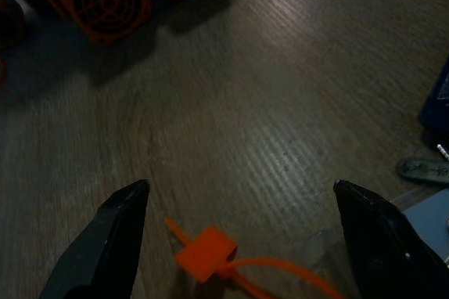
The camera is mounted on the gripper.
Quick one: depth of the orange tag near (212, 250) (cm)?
12.6 centimetres

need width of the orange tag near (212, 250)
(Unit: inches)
0.8 inches

